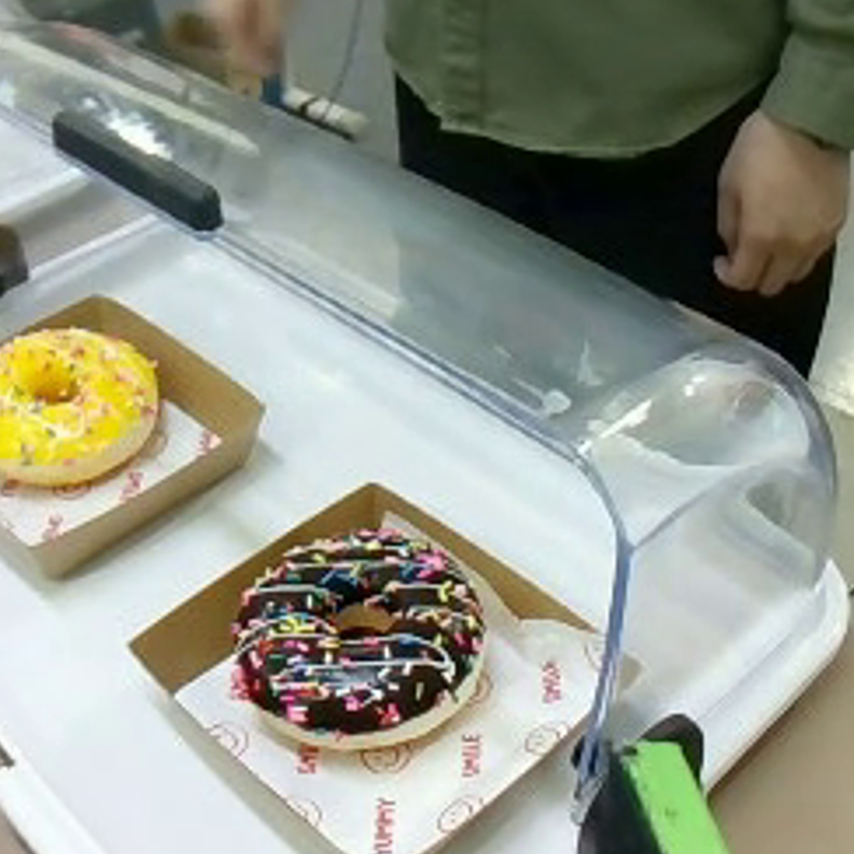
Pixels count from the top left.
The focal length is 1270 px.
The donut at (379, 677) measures nine centimetres across.
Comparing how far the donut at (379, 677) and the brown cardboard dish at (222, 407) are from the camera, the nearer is the donut.
